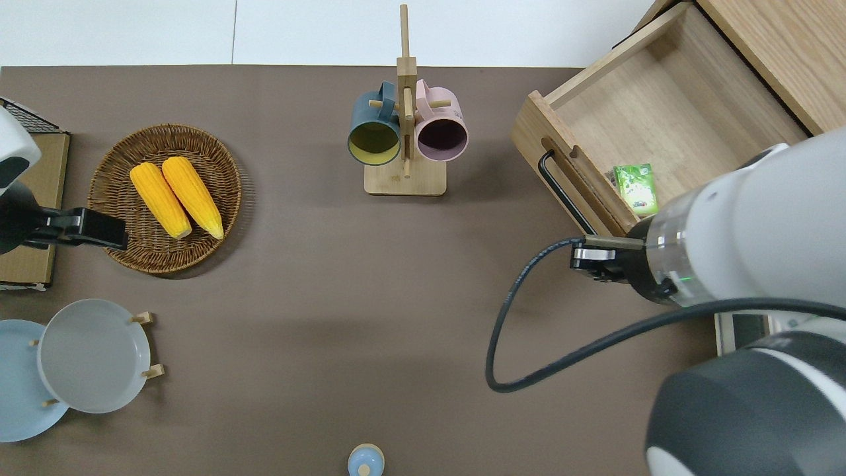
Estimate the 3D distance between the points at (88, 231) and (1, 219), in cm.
6.5
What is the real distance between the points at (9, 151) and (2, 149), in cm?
0.4
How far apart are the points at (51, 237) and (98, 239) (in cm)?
4.1
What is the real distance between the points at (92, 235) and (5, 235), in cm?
6.3
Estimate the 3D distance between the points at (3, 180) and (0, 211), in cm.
4.3
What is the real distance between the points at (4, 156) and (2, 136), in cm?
1.6
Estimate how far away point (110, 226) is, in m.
0.478
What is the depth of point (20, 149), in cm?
35.0
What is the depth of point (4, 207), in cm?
38.2
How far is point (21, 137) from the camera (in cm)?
35.3
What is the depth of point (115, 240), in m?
0.472
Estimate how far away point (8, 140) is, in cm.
34.9
